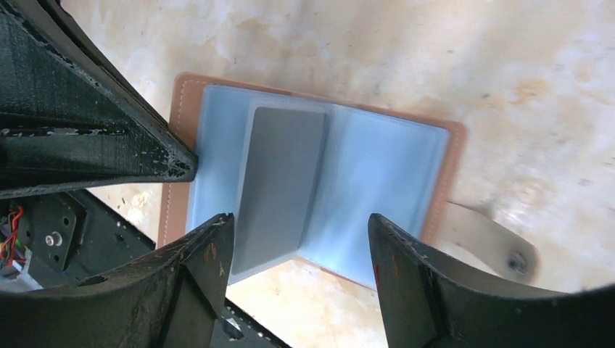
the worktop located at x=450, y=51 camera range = 15.8 centimetres
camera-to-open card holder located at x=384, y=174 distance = 17.1 centimetres
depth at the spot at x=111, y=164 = 13.1 centimetres
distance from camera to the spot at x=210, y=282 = 11.1 centimetres
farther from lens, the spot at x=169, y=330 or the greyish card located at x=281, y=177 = the greyish card located at x=281, y=177
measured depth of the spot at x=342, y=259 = 18.9 centimetres
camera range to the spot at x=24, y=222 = 29.0 centimetres
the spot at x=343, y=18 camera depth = 17.3 centimetres
